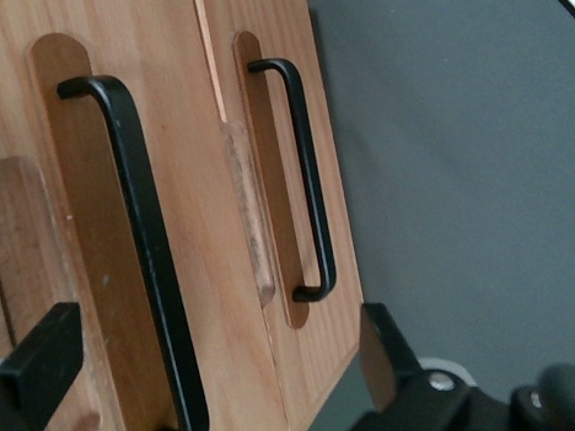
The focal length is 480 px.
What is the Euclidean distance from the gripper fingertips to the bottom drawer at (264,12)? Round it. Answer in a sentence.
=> I estimate 25 cm.
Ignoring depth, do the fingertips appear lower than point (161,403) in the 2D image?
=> No.
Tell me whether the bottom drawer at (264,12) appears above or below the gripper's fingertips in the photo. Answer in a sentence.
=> The bottom drawer at (264,12) appears above the gripper's fingertips in the photo.
